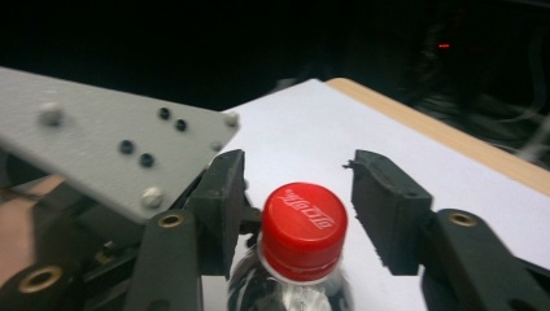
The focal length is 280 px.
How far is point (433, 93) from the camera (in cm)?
180.7
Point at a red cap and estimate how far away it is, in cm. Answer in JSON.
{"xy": [304, 218], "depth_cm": 8.1}
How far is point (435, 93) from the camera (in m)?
1.804
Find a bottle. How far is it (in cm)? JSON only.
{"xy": [275, 288], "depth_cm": 8.9}
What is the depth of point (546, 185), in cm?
40.9
